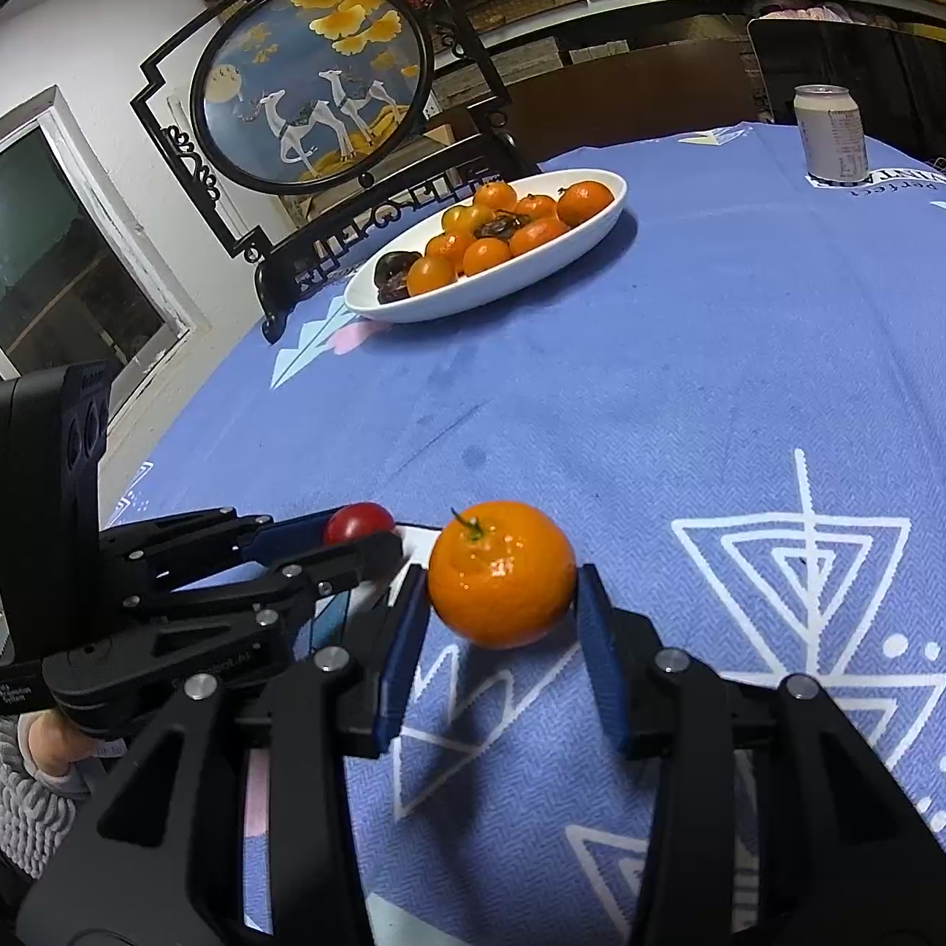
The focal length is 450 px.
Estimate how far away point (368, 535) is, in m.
0.167
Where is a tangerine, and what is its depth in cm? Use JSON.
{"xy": [502, 574], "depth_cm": 10.4}
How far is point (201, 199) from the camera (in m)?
0.407
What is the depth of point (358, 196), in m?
0.464
